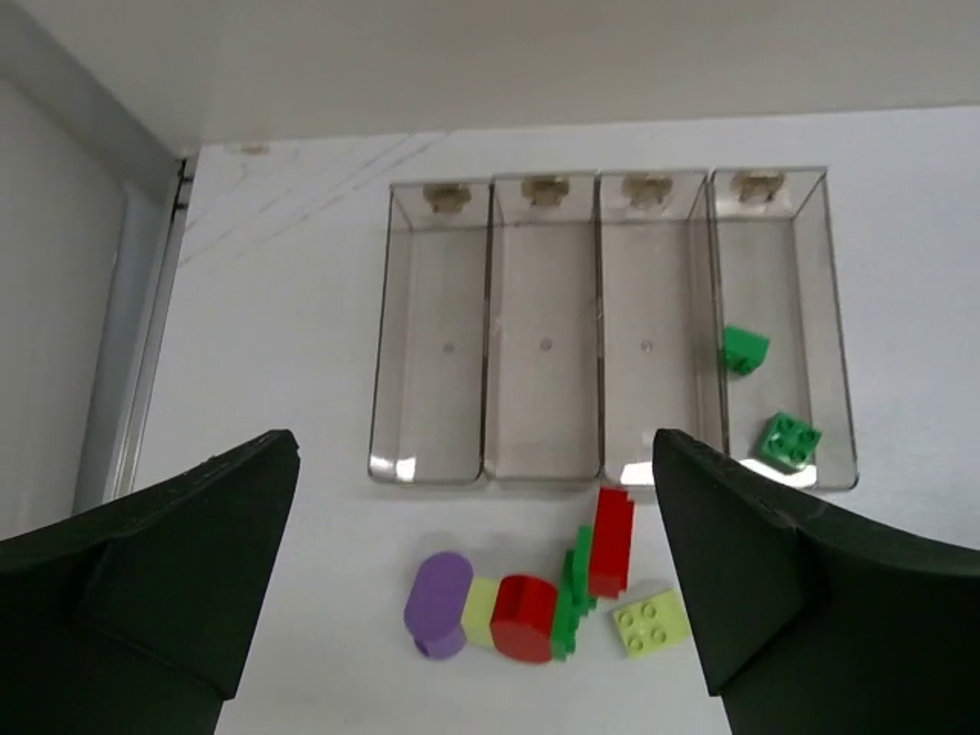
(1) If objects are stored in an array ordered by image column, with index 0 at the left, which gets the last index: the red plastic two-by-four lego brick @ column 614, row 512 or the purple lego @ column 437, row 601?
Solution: the red plastic two-by-four lego brick
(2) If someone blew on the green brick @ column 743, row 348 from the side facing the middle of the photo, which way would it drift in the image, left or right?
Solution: right
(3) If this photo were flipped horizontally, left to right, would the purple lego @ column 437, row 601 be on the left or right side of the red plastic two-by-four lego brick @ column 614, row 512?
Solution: right
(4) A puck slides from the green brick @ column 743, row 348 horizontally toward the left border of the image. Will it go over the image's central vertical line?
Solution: yes
